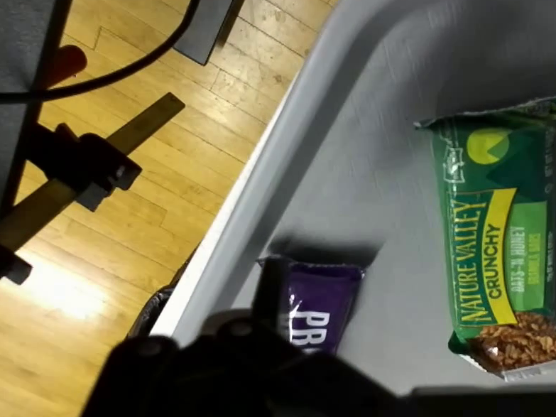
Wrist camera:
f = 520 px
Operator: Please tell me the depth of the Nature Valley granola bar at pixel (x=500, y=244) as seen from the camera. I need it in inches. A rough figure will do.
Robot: Around 8 inches.
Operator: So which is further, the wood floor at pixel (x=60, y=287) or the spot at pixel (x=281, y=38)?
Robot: The wood floor at pixel (x=60, y=287) is more distant.
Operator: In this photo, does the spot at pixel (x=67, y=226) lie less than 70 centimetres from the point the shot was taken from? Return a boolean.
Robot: false
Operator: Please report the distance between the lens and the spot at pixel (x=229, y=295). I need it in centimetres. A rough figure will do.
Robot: Roughly 26 centimetres.
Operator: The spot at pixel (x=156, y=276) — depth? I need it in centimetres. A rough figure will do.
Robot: The camera is 151 centimetres from the spot at pixel (x=156, y=276).
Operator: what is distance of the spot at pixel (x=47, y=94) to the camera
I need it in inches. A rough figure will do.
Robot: About 10 inches.
